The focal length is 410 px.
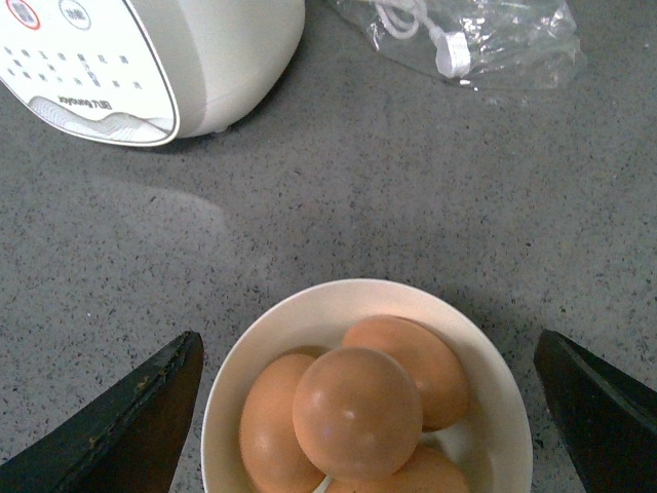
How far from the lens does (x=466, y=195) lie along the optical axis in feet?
0.88

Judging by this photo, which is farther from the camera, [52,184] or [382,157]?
[52,184]

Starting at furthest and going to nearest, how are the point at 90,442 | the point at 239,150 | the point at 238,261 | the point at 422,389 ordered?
the point at 239,150, the point at 238,261, the point at 422,389, the point at 90,442

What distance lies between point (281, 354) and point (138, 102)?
195 mm

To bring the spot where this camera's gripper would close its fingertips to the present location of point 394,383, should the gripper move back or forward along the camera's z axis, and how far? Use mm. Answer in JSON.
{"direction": "forward", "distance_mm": 23}

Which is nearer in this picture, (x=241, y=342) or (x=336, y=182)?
(x=241, y=342)

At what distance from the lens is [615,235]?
0.24 metres

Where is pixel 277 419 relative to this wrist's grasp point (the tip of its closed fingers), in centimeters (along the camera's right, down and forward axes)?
(-2.8, 4.2, 5.5)

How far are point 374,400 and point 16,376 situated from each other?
0.724 feet

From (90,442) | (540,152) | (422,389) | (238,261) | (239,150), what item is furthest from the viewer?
(239,150)

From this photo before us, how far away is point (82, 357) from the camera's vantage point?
0.755 feet

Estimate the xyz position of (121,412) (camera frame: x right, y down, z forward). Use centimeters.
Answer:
(-3.6, 2.8, 6.9)

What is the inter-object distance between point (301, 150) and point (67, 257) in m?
0.18

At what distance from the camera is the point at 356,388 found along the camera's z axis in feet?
0.39

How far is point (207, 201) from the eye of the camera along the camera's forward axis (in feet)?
0.95

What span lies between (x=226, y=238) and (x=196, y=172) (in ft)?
0.25

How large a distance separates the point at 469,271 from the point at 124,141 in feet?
0.85

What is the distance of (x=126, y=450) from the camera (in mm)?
69

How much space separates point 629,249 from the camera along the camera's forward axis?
0.23 metres

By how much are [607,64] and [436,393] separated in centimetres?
33.0

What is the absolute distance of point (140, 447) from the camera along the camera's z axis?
0.238 feet

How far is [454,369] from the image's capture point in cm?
16.4

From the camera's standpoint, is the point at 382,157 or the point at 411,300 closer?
the point at 411,300

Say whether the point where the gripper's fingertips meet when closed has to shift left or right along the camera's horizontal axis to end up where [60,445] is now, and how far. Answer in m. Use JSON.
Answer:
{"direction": "left", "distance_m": 0.049}

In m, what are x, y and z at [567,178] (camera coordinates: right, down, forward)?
(0.156, -0.048, 0.266)

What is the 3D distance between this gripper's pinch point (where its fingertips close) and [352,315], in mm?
86

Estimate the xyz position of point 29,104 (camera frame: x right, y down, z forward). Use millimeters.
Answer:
(-226, -111, 305)
